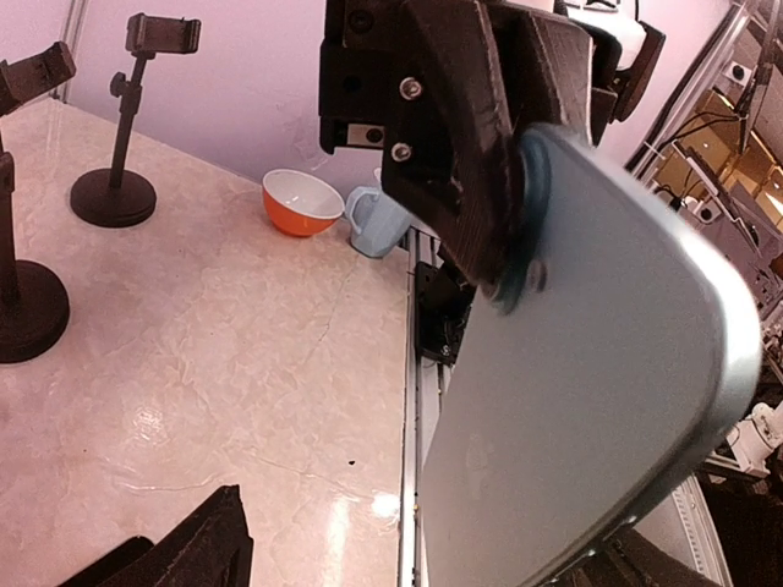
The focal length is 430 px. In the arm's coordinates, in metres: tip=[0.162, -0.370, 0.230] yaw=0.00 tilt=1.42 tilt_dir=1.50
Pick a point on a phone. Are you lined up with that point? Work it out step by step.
Phone: pixel (591, 394)
Where the gripper would land, going straight down: (398, 508)
Error right in the picture ~ -0.001 m
Error up in the picture ~ -0.013 m (measured in the arm's xy plane; from this camera angle, the point appears above the landing spot)
Picture right, in the arm's axes = (cos(yaw), sin(yaw)) = (cos(0.00), sin(0.00)) = (1.000, 0.000)
Picture up, in the arm's axes = (-sin(yaw), cos(yaw)) = (0.000, 1.000)
Move = error right * picture right + error up * picture up = -0.001 * (1.000, 0.000) + (-0.013) * (0.000, 1.000) = (-0.001, -0.013) m
Target = tip + move = (0.162, -0.370) + (-0.001, -0.013) = (0.161, -0.383) m
Length of the move = sqrt((-0.001)**2 + (-0.013)**2) = 0.013 m
Lined up (within 0.02 m)? 0.013 < 0.02, so yes
